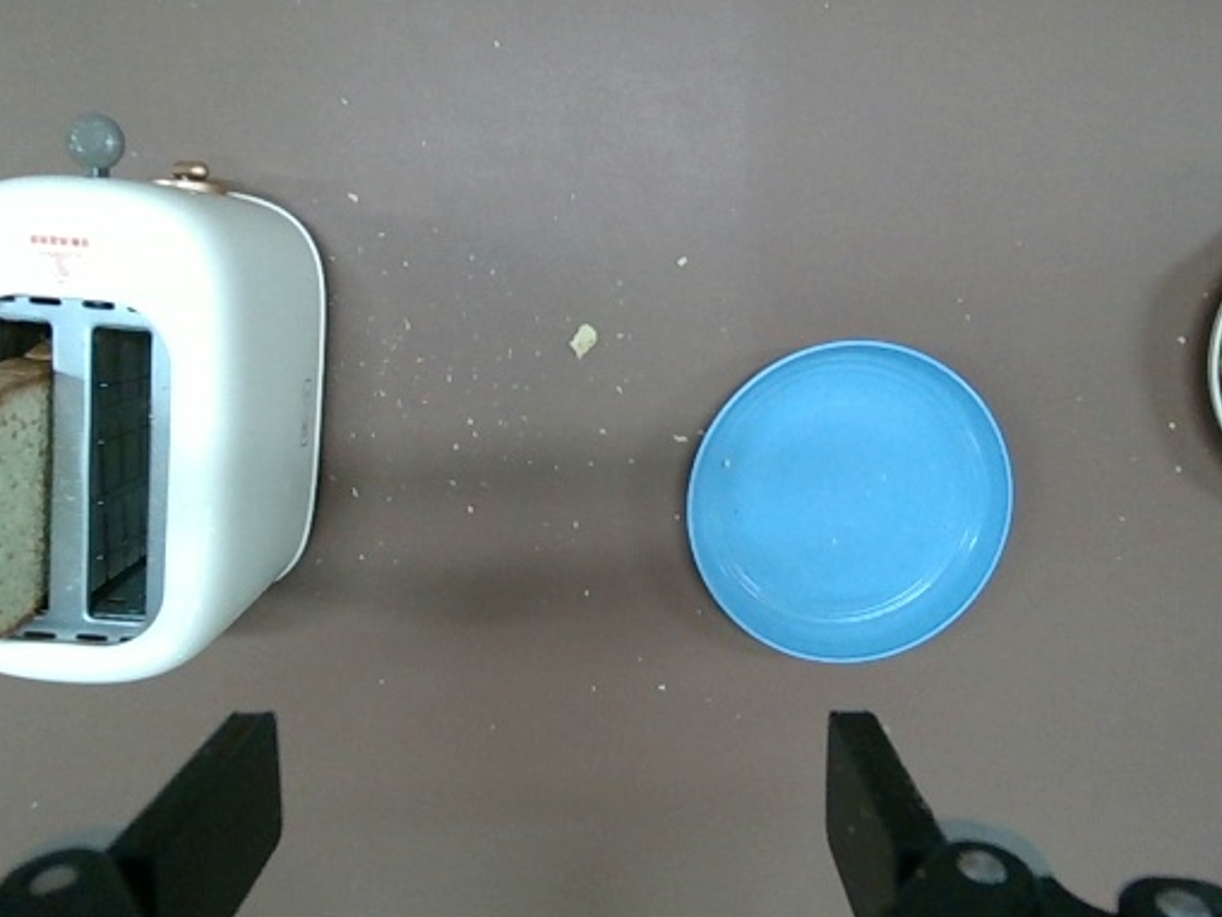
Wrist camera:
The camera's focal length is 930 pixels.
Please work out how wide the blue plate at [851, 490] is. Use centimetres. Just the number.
19.8
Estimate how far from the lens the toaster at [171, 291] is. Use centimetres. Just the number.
38.8
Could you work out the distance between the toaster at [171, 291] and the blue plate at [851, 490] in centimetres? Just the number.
39.4
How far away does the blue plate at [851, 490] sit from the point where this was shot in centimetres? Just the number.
57.4
